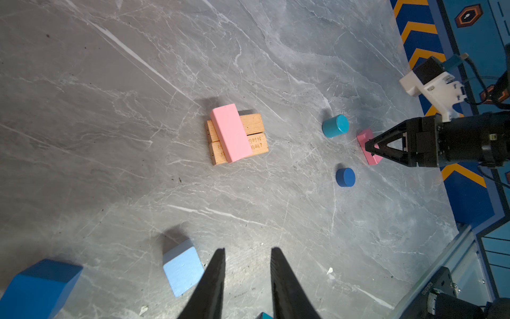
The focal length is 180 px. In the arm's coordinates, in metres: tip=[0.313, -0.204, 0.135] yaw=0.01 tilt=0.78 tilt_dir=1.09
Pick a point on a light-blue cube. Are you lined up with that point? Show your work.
Light-blue cube: pixel (183, 267)
Going straight down, the gripper lands at: (200, 226)
Error right in the picture ≈ -0.019 m
Error up in the picture ≈ -0.028 m
Picture right, in the arm's axes = (cos(yaw), sin(yaw)) = (cos(0.01), sin(0.01)) = (1.000, 0.010)
Picture up, in the arm's axes = (-sin(yaw), cos(yaw)) = (-0.010, 1.000)
Move = error right × picture right + error up × picture up = -0.019 × (1.000, 0.010) + (-0.028) × (-0.010, 1.000) = (-0.019, -0.028) m
Target = tip + move = (0.313, -0.204) + (-0.019, -0.028) = (0.294, -0.232) m
Length of the move = √((-0.019)² + (-0.028)²) = 0.034 m
Lined up (within 0.02 m)? 0.034 ≥ 0.02, so no
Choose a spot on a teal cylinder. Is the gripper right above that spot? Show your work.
Teal cylinder: pixel (335, 126)
Going straight down, the gripper lands at: (200, 226)
Error right in the picture ≈ 0.202 m
Error up in the picture ≈ 0.132 m
Picture right, in the arm's axes = (cos(yaw), sin(yaw)) = (cos(0.01), sin(0.01)) = (1.000, 0.010)
Picture up, in the arm's axes = (-sin(yaw), cos(yaw)) = (-0.010, 1.000)
Move = error right × picture right + error up × picture up = 0.202 × (1.000, 0.010) + 0.132 × (-0.010, 1.000) = (0.201, 0.134) m
Target = tip + move = (0.313, -0.204) + (0.201, 0.134) = (0.514, -0.070) m
Length of the move = √(0.201² + 0.134²) = 0.242 m
Lined up (within 0.02 m)? 0.242 ≥ 0.02, so no
